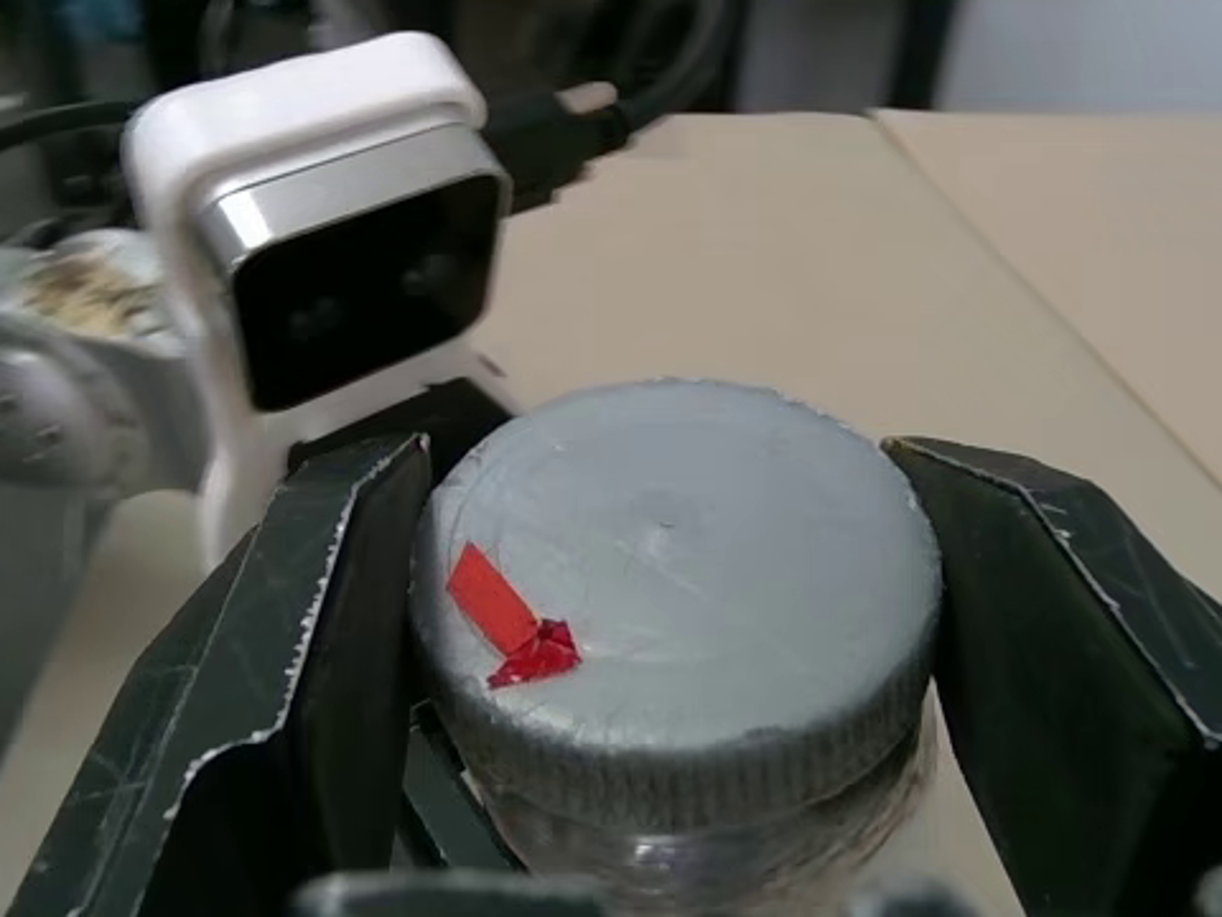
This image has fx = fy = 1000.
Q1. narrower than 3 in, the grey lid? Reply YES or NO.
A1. YES.

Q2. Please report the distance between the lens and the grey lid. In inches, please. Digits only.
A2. 3.4

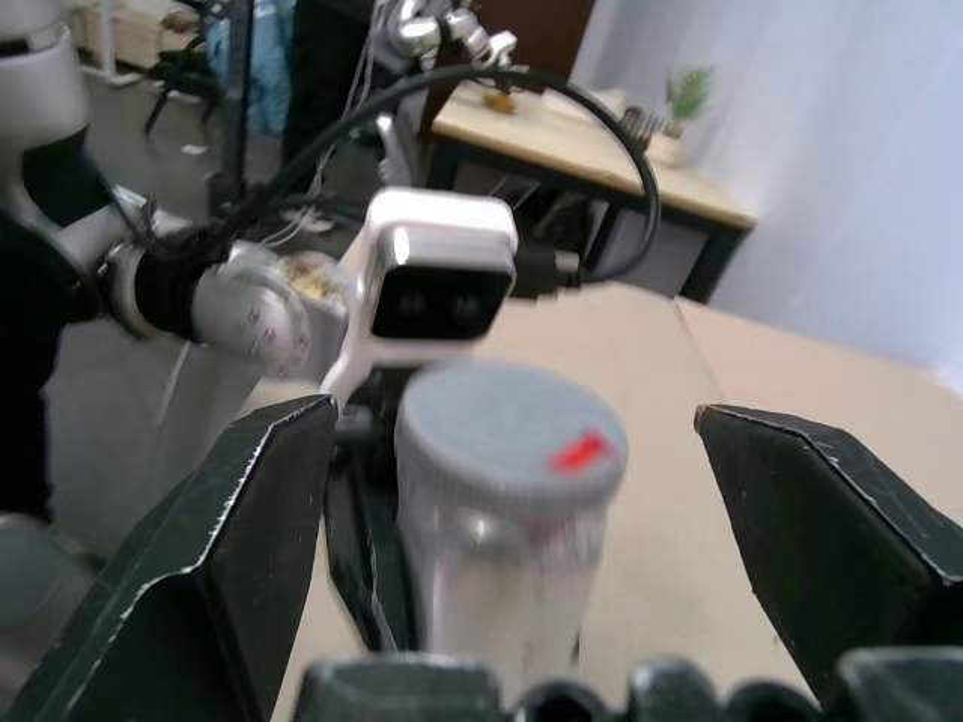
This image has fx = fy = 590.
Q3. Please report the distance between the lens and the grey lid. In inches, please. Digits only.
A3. 4.6

